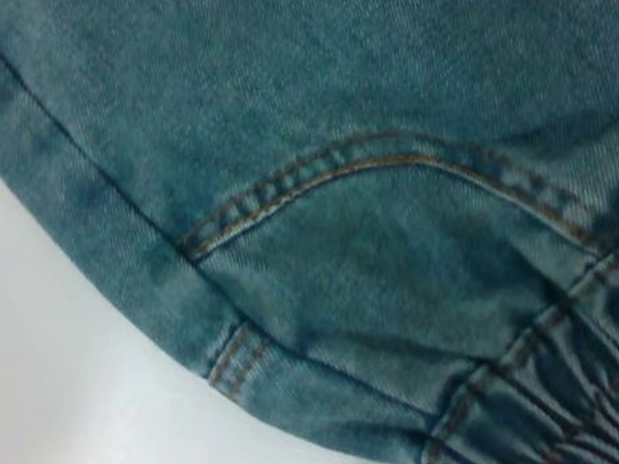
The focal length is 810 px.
Tell me if the point at x=4, y=143 is farther away than the ruffled waistband at x=606, y=422. True or false?
=> True
Give the 3D distance separating the ruffled waistband at x=606, y=422 and the point at x=58, y=310.
=> It's about 19.9cm.
What distance separates the point at x=204, y=11 from the camera?
=> That's 29.9cm.
Estimate depth: the point at x=615, y=283.
=> Approximately 27.2cm.
